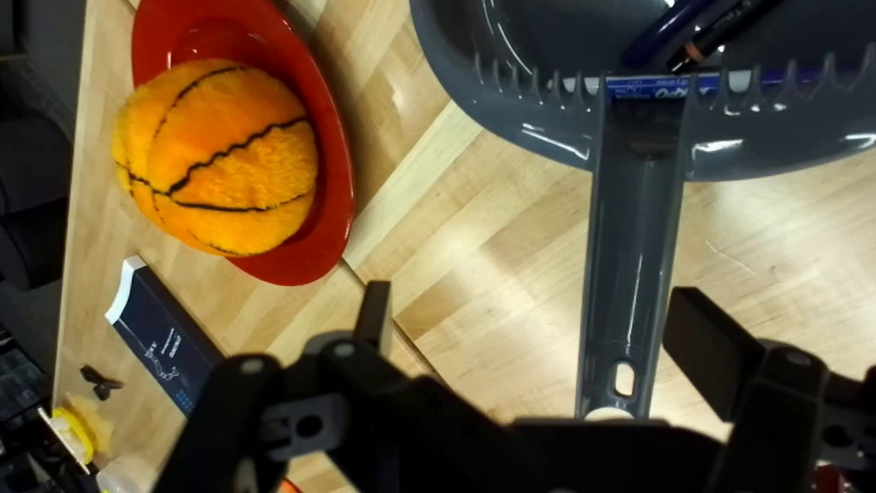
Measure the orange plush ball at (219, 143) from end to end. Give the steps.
Real size ≈ 12.8 cm
Opposite edges: (189, 246), (244, 63)
Apparent size = sqrt((244 - 189)^2 + (246 - 63)^2) = 191 px
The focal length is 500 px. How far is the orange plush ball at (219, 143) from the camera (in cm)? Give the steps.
Depth = focal length * real size / apparent size = 500 * 12.8 / 191 = 33.5 cm
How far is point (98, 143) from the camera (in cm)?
58.6
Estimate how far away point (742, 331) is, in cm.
12.7
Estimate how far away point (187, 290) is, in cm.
62.8
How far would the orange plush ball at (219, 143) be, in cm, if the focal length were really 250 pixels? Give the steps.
Depth = focal length * real size / apparent size = 250 * 12.8 / 191 = 16.8 cm
